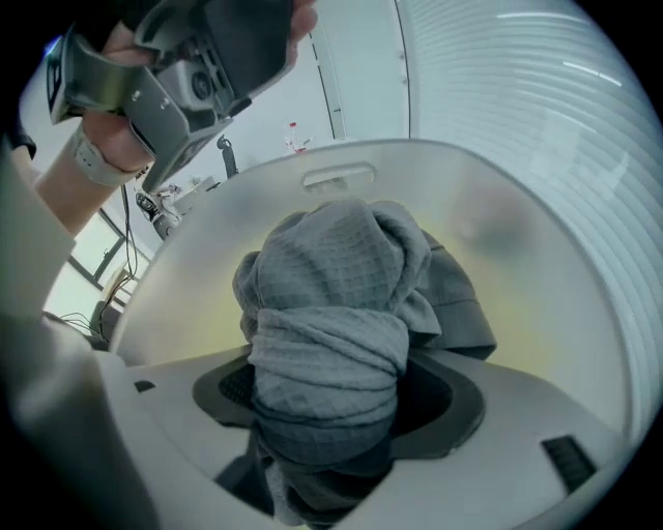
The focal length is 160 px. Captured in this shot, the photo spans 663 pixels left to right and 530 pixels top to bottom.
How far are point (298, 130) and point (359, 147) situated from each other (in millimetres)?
2533

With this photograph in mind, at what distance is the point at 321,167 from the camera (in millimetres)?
159

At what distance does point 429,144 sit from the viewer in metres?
0.122

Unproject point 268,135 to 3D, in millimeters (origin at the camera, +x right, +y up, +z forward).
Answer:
(-932, 1884, 1789)

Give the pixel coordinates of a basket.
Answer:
(518, 259)

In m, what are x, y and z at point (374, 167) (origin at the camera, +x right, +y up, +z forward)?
(0.046, 0.109, 0.155)

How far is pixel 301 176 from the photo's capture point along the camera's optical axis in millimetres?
169

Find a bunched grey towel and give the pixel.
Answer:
(332, 280)

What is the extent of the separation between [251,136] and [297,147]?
187.7 centimetres

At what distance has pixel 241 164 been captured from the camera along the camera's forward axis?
6.550 ft

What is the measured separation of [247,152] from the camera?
6.217 feet

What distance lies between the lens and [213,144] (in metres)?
1.661

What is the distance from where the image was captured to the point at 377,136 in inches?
28.50

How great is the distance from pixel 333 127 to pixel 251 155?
128.6 centimetres

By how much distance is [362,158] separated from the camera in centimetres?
15.0

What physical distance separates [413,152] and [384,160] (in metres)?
0.033
